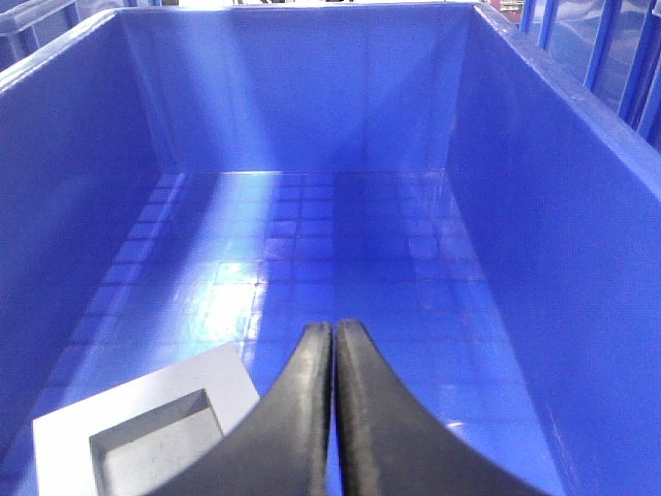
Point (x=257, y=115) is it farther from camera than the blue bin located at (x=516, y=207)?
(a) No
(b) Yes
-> (b)
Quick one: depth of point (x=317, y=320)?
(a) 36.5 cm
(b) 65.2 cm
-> (a)
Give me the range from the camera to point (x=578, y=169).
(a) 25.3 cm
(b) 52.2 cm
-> (a)
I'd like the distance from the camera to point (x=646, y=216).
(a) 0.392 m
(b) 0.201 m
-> (b)
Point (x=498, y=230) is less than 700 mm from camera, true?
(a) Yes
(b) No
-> (a)
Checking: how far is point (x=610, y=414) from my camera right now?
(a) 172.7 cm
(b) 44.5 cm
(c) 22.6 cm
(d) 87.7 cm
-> (c)
